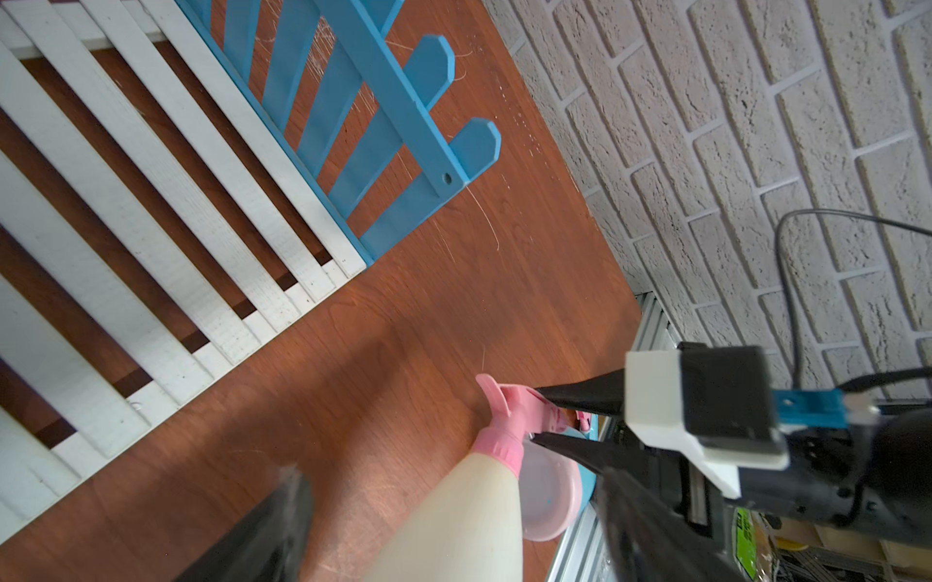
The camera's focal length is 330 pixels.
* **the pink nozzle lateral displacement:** Right by 4.4 cm
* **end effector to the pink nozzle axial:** 10.7 cm
